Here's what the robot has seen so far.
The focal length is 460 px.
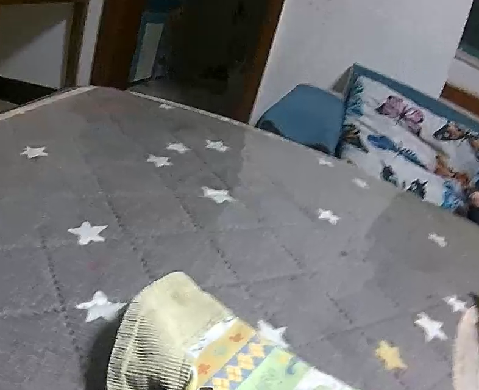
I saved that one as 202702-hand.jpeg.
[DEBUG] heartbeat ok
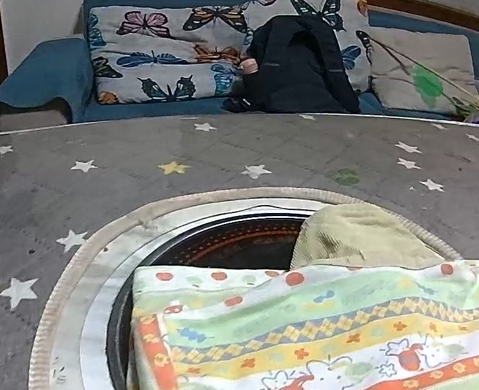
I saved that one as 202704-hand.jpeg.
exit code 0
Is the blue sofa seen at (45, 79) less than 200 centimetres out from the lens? yes
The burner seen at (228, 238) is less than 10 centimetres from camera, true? no
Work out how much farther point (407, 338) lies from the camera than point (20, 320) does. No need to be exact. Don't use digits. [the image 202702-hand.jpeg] eight centimetres
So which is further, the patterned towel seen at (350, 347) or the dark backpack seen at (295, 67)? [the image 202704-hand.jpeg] the dark backpack
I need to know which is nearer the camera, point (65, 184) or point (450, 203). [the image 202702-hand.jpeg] point (65, 184)
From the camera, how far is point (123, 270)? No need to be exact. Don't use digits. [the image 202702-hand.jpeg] twenty-three centimetres
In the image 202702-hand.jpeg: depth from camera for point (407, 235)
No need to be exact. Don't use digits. forty centimetres
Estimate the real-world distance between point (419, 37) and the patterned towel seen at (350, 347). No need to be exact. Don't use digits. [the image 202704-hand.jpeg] two hundred centimetres
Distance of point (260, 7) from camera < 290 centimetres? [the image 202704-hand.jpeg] yes
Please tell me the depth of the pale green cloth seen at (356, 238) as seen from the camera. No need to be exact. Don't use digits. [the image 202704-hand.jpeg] twenty-eight centimetres
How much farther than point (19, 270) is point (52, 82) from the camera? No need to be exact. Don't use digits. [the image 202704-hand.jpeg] ninety centimetres
